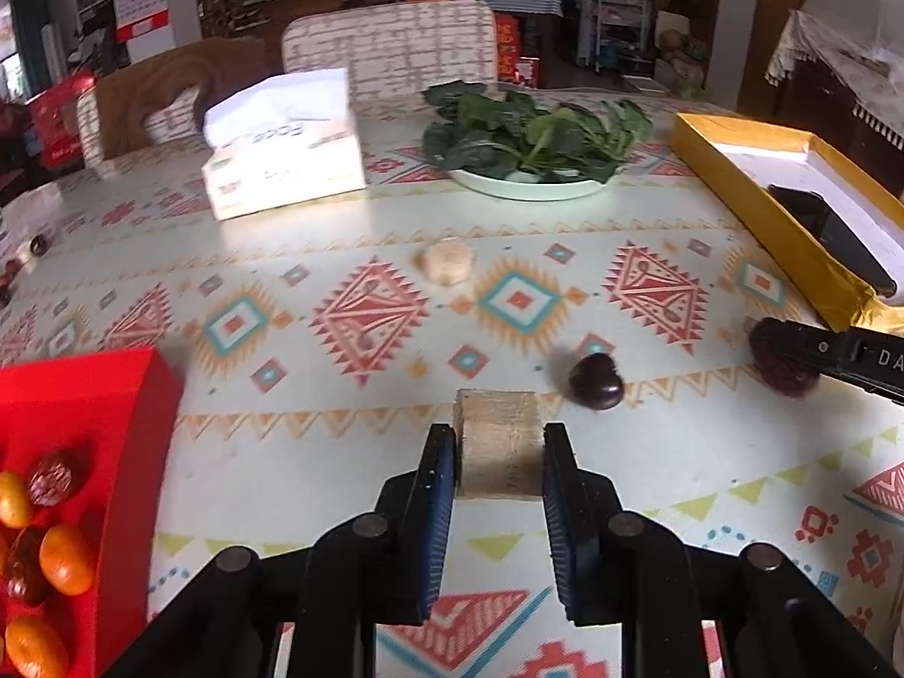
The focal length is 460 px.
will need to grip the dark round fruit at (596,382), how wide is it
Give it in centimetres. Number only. 2.4
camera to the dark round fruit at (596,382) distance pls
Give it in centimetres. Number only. 20.9
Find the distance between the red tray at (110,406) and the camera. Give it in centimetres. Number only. 20.2
